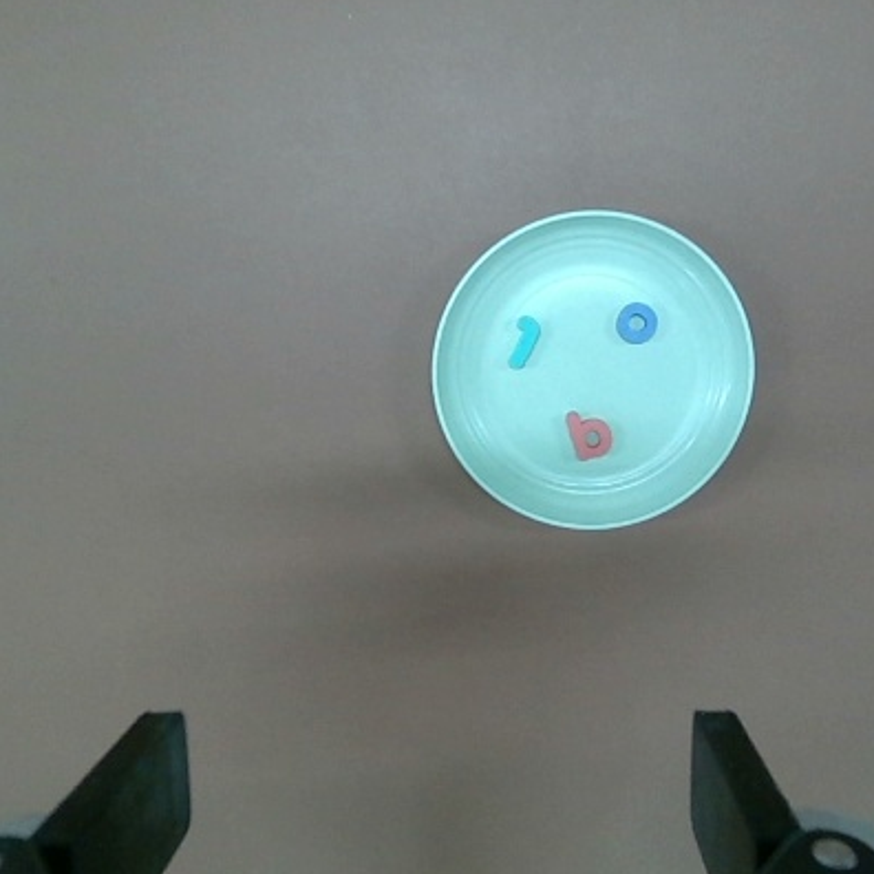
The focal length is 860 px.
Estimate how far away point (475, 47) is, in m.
0.519
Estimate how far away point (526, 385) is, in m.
0.544
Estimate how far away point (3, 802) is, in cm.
60.3
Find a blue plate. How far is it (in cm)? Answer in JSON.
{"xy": [594, 352], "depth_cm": 54.1}
